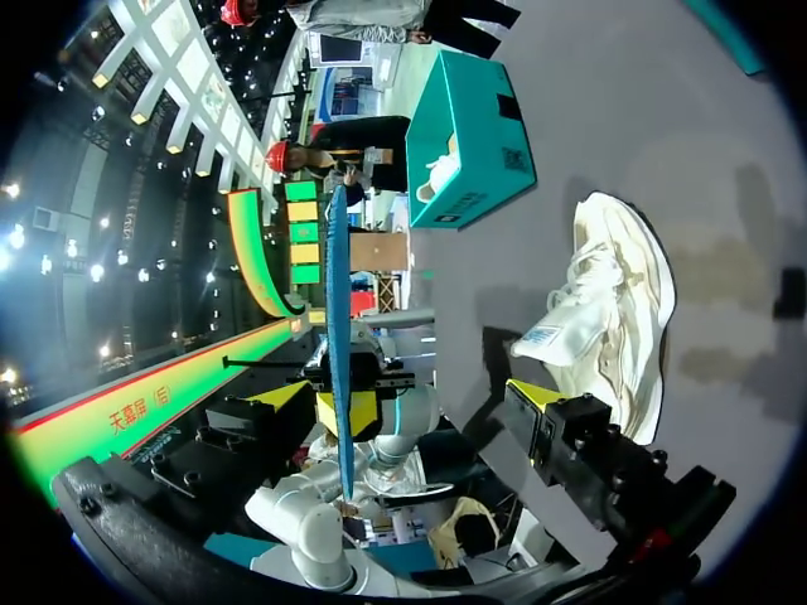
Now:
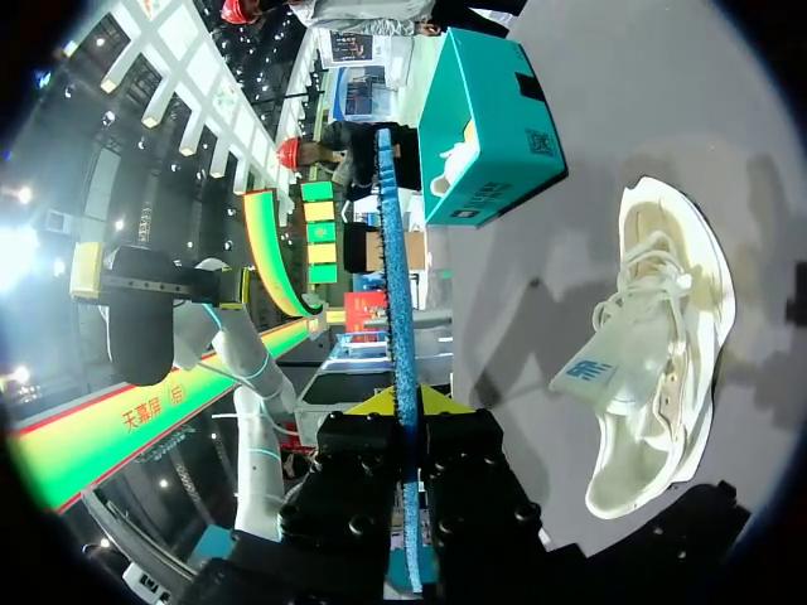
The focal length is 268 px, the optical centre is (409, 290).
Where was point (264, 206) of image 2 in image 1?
[248, 205]
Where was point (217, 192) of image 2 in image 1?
[202, 190]
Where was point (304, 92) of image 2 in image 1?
[291, 91]
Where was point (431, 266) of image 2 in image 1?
[414, 267]
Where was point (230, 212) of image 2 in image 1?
[214, 211]
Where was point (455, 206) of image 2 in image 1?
[439, 211]
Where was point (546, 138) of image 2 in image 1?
[520, 154]
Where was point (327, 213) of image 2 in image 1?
[310, 213]
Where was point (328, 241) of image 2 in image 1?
[311, 241]
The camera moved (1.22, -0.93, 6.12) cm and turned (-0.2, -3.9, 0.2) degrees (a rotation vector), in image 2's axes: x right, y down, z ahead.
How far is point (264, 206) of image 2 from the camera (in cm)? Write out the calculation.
Match in image 1: (248, 205)
Lens distortion: too large to triangulate
Depth ≈ 638.8 cm
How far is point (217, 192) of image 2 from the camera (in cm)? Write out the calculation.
Match in image 1: (202, 190)
Lens distortion: too large to triangulate
Depth ≈ 512.7 cm
